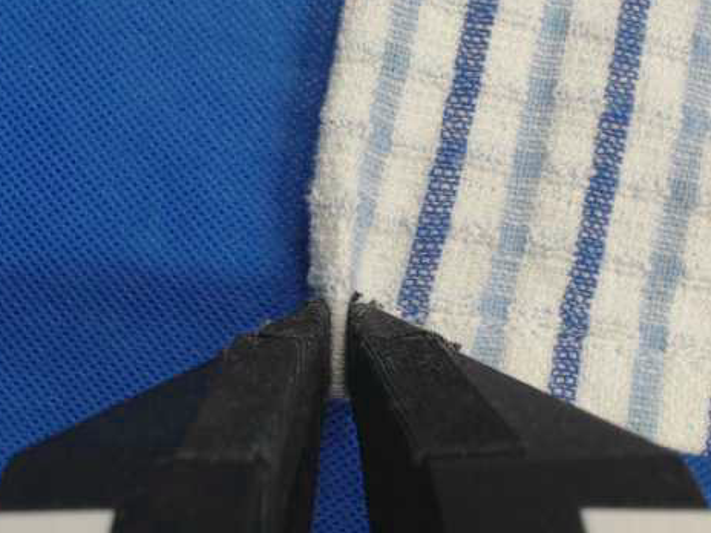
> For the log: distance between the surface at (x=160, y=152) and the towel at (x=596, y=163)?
Around 0.080 m
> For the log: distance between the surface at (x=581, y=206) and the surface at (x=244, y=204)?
Around 0.063 m
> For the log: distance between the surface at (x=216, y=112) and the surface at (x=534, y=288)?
Around 0.066 m
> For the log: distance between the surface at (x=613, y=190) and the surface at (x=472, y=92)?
Around 0.032 m
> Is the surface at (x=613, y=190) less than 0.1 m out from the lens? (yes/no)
No
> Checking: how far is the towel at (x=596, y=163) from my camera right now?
Around 0.185 m
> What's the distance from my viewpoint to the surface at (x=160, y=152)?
Around 0.170 m
